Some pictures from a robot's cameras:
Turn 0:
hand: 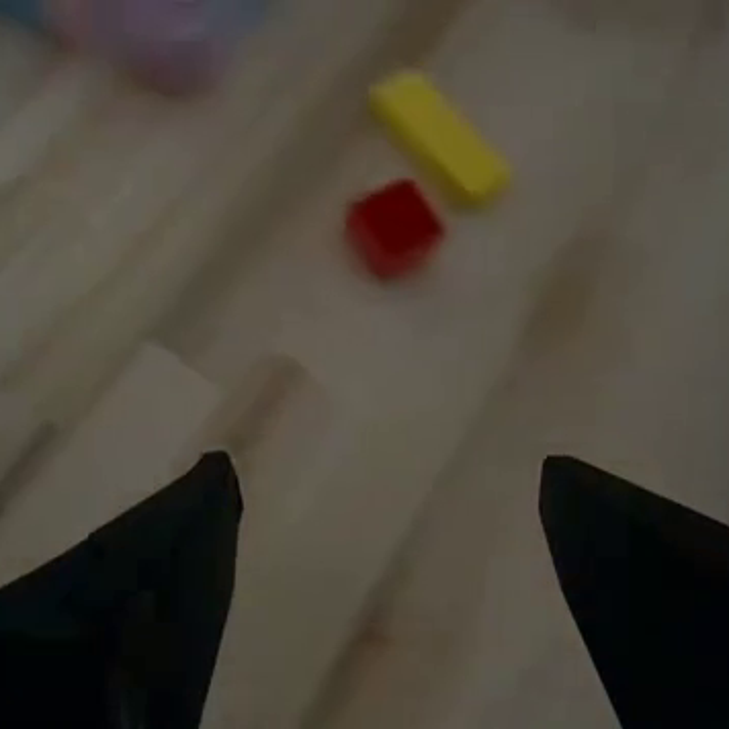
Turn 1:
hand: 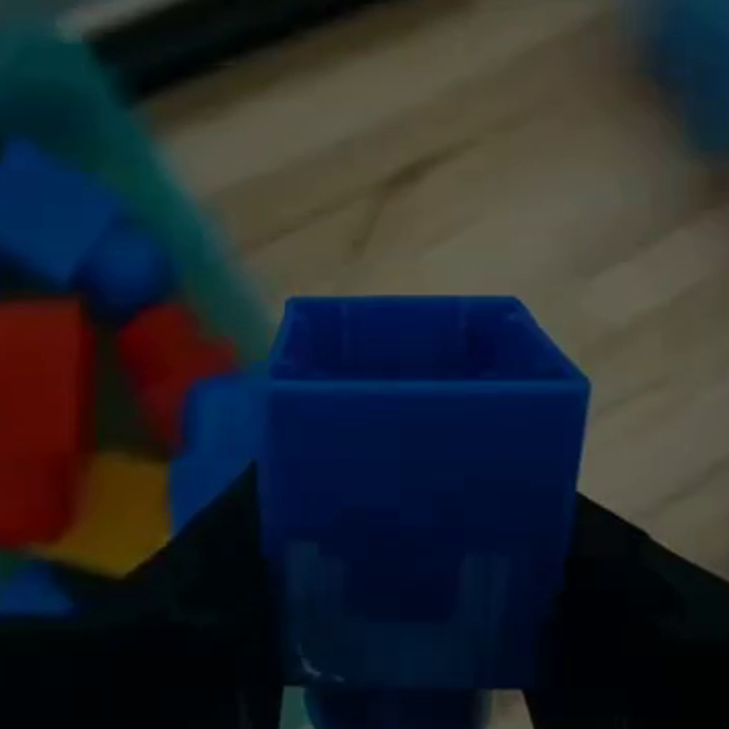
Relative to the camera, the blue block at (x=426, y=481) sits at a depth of 6.6 cm.
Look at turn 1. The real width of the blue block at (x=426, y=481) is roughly 3.2 cm.
